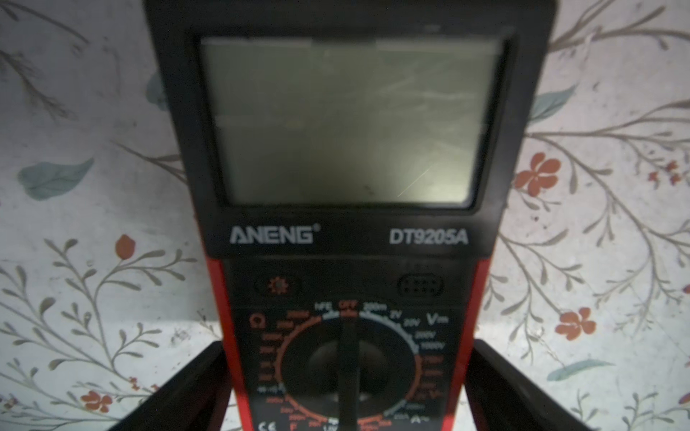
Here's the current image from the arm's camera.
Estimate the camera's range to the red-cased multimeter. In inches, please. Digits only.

2.1

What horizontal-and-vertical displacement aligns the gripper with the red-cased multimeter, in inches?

right by 0.0, then up by 3.3

